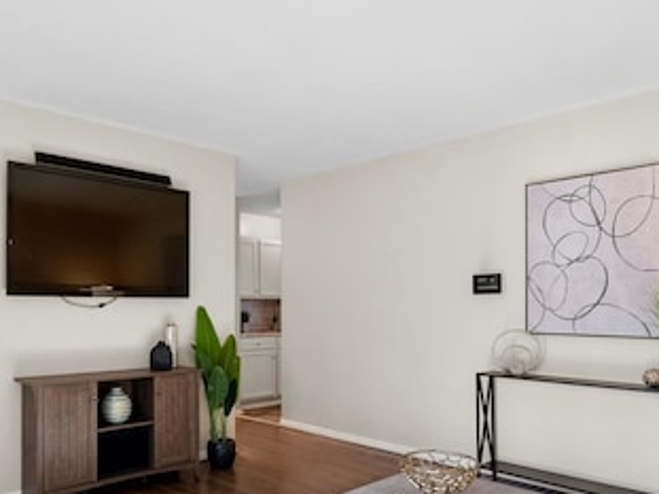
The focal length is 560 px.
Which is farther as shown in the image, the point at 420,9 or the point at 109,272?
the point at 109,272

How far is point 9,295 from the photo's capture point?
3.16 meters

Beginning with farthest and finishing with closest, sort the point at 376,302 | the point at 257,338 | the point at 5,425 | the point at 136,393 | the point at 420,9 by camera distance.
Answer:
1. the point at 257,338
2. the point at 376,302
3. the point at 136,393
4. the point at 5,425
5. the point at 420,9

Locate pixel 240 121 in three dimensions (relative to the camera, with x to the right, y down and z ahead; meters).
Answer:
(-0.62, -0.81, 3.85)

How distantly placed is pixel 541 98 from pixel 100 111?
8.85 ft

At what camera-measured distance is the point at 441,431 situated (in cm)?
419

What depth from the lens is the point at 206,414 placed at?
4187 mm

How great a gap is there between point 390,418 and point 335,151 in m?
2.20

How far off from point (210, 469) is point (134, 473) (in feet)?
2.31

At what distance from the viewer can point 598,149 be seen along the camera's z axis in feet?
12.3

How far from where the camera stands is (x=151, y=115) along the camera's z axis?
365cm

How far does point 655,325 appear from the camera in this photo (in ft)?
11.1

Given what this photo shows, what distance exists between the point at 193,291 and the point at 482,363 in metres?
2.16

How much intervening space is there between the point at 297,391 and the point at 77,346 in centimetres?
234

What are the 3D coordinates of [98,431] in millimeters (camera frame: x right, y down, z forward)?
(-1410, 1124, 3185)

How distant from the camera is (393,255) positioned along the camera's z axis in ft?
15.3

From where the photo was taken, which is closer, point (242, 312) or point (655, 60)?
point (655, 60)

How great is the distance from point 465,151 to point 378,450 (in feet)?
7.92

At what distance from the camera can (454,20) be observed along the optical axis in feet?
8.78

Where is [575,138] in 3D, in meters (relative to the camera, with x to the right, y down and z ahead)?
(1.51, -0.65, 3.84)

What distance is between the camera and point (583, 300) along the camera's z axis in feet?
12.0

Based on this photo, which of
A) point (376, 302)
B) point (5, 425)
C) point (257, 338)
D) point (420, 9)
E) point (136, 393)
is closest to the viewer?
point (420, 9)

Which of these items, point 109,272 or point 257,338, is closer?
point 109,272
